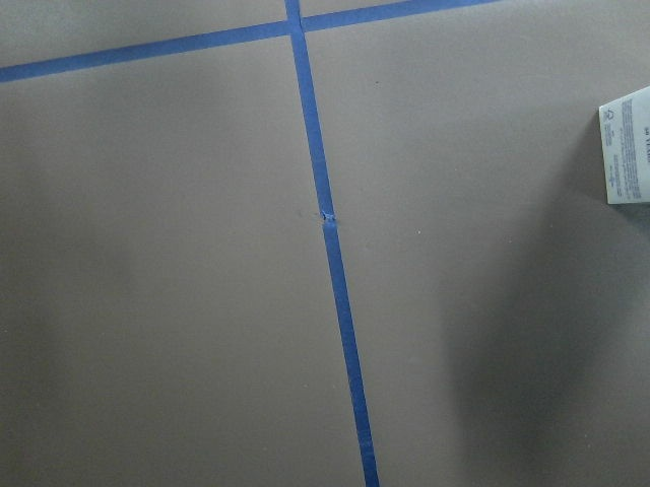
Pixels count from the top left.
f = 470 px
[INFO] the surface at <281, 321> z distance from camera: 338 millimetres
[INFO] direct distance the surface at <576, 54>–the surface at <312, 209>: 215 millimetres
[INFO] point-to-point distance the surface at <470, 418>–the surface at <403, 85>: 244 millimetres
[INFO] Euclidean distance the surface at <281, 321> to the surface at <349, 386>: 68 millimetres
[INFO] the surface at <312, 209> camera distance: 333 millimetres
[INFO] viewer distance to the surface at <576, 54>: 330 millimetres
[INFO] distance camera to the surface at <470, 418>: 344 millimetres
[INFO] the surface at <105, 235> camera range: 332 millimetres
